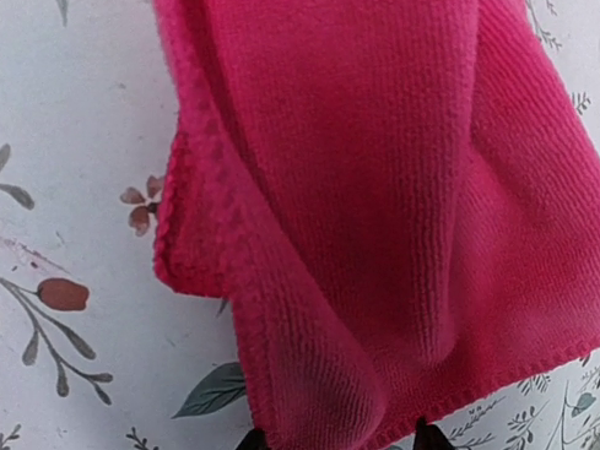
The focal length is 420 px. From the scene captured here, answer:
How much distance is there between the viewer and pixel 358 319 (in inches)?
3.68

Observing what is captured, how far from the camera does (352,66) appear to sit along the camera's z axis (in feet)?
0.229

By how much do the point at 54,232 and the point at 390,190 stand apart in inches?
2.58

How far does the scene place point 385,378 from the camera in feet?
0.332

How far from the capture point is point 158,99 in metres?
0.074

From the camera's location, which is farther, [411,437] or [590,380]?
[590,380]

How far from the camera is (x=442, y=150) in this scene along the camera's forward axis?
2.81 inches

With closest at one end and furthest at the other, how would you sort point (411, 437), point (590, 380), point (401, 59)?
point (401, 59), point (411, 437), point (590, 380)

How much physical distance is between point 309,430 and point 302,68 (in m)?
0.084

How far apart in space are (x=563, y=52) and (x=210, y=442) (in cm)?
16.2

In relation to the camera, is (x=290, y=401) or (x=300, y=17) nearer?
(x=300, y=17)

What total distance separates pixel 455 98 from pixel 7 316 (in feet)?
0.315

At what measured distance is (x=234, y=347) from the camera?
92 millimetres

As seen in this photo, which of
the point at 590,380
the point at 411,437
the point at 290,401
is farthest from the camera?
the point at 590,380

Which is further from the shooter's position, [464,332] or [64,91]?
[464,332]

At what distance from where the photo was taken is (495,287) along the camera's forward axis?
0.310 feet

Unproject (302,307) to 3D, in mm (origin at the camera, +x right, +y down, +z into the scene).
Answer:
(0, 17, 84)

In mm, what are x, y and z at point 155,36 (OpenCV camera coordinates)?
(-28, -35, 71)

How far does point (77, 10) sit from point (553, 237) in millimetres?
107

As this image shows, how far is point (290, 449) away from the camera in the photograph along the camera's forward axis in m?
0.097

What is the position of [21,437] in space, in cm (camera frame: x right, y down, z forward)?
(-6.7, 4.9, 7.5)

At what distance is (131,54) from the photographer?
2.75 inches
